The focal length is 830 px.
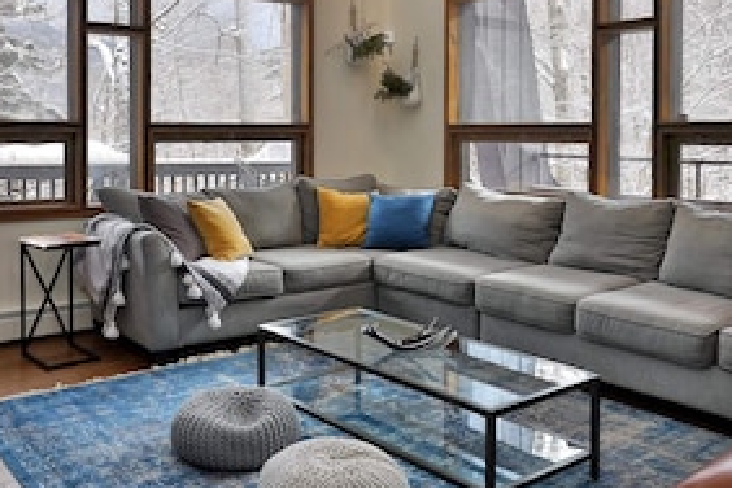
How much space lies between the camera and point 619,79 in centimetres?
467

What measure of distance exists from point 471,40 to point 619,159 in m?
1.37

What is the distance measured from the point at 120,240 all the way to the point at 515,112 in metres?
2.56

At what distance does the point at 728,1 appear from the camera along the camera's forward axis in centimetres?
415

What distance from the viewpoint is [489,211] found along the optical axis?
15.9 ft

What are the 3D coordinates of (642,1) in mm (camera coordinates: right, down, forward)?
(1519, -1341, 4496)

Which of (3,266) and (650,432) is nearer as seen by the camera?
(650,432)

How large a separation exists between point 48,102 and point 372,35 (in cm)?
228

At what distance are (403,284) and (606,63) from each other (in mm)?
1694

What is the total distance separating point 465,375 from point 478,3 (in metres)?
3.21

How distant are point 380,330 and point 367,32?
3.02m

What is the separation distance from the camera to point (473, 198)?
16.4ft

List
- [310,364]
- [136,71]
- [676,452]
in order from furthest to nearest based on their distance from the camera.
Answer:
[136,71]
[310,364]
[676,452]

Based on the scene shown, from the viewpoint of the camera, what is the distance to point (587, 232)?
14.2 ft

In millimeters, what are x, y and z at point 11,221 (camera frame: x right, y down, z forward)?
(-1985, -133, 4633)

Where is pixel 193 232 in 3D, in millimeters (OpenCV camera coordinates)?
(-943, -75, 4541)

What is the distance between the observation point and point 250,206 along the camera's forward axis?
196 inches

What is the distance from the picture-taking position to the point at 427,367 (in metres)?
3.07

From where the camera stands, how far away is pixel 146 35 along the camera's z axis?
498 cm

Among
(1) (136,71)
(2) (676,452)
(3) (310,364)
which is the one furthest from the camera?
(1) (136,71)

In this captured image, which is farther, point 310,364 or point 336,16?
point 336,16

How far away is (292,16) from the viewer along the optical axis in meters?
5.66

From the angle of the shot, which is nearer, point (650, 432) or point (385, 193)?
point (650, 432)
